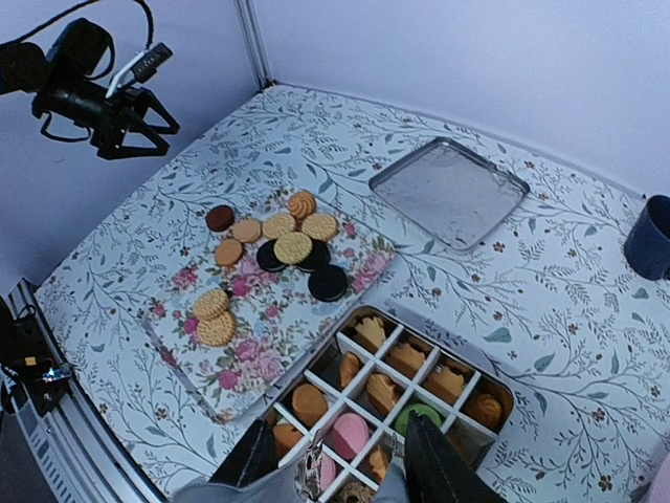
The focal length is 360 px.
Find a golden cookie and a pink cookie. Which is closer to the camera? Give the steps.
Golden cookie: pixel (319, 225), depth ~ 47.0 cm
Pink cookie: pixel (350, 429), depth ~ 29.1 cm
Compare the depths: 29.1 < 47.0
Answer: pink cookie
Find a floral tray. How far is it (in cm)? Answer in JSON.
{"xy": [283, 320], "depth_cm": 40.3}
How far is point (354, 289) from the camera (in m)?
0.42
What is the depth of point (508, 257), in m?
0.42
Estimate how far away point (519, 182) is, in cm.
48.5
